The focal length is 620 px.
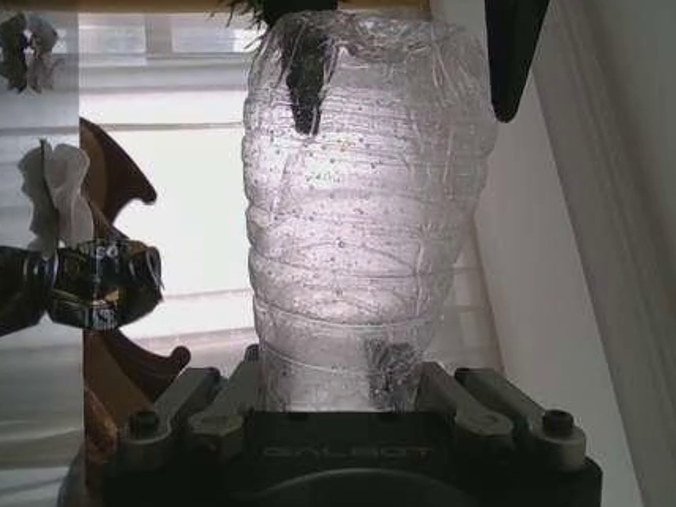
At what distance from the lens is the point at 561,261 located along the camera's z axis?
7.184ft

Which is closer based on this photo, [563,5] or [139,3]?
[563,5]

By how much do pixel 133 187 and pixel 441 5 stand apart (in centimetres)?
183.0

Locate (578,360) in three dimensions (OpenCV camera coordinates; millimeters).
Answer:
(809, 359, 2151)

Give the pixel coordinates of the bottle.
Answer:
[360,198]

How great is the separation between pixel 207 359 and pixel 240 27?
1.613 m

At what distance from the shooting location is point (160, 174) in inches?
105.18

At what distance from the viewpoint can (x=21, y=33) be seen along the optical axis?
45.7cm

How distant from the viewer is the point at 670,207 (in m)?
1.945

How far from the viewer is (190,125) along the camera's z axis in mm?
2777

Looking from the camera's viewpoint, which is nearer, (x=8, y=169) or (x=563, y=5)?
(x=8, y=169)

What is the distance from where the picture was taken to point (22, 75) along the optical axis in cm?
45.9

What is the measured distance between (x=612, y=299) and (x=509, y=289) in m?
0.628

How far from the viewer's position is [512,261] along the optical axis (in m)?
2.555

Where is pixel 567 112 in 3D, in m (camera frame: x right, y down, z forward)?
(0.786, -0.484, 2.135)

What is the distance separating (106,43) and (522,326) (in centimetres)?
225.1

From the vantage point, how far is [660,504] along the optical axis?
1.879m
